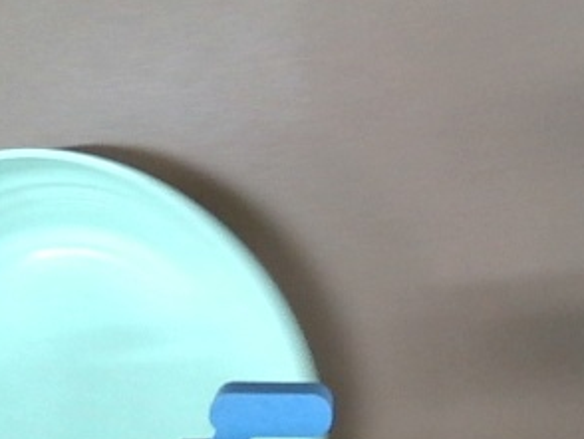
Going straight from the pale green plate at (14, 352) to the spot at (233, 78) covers 14 cm.
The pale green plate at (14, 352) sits 31 cm from the camera.
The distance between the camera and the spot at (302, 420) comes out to 15 cm.
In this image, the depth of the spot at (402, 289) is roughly 27 cm.
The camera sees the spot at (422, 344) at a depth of 27 cm.
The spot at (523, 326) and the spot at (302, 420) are 14 cm apart.
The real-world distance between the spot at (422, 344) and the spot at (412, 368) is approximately 1 cm.
